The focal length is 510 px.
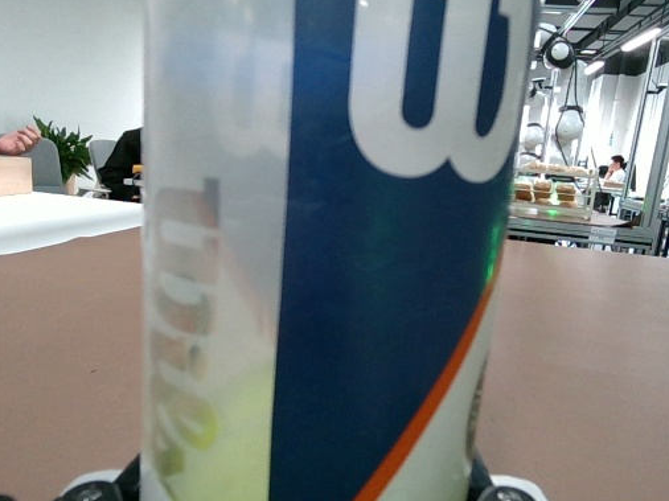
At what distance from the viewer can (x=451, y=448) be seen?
0.290 ft

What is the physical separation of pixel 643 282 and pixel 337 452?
88.3cm

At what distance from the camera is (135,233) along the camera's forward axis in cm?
90.2

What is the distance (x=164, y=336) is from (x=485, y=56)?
66 mm

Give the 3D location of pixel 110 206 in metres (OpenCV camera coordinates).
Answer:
(-0.534, -0.103, 1.235)

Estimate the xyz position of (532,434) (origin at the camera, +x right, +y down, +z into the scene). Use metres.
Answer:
(0.126, 0.118, 0.320)

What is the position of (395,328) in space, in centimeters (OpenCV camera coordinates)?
(0.9, 1.2, 7.8)

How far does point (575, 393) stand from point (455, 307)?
0.360m

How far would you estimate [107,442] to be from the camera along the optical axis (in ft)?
0.917

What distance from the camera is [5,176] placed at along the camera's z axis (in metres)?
1.318

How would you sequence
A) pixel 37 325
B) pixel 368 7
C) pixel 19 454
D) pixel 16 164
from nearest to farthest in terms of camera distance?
pixel 368 7 → pixel 19 454 → pixel 37 325 → pixel 16 164

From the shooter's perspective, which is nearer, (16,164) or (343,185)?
(343,185)

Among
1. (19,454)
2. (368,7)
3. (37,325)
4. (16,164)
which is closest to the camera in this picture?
(368,7)

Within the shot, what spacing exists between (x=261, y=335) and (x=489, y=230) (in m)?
0.040

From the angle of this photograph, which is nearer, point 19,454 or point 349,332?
point 349,332

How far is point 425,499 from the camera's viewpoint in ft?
0.285

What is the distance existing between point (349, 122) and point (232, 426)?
0.050 m

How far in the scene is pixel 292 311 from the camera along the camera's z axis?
7.6cm

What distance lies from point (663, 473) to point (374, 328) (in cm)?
29.9

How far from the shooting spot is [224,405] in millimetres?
81

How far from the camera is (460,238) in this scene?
3.12 inches

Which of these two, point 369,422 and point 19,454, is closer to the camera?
point 369,422

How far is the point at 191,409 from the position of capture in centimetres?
8.3
